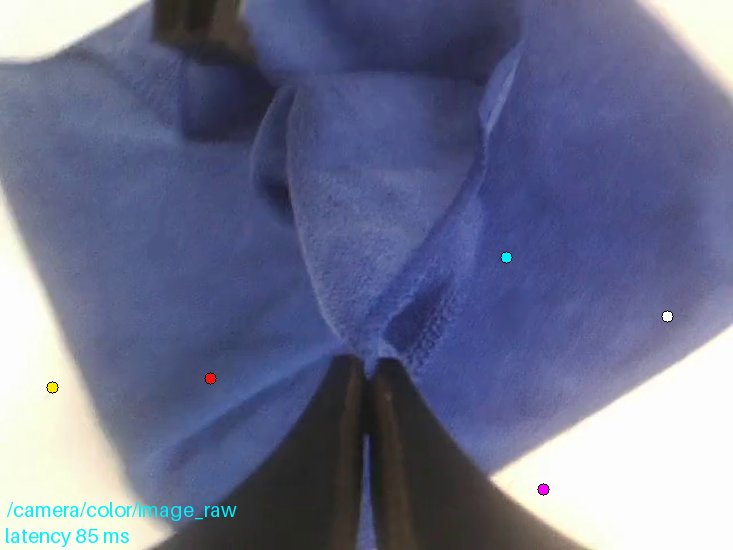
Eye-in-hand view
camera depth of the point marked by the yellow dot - 10.0 inches
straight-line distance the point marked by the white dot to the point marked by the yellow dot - 10.4 inches
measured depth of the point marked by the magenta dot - 8.9 inches
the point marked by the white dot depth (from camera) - 9.1 inches
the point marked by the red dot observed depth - 9.3 inches
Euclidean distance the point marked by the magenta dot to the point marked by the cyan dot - 3.7 inches
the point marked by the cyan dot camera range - 9.5 inches
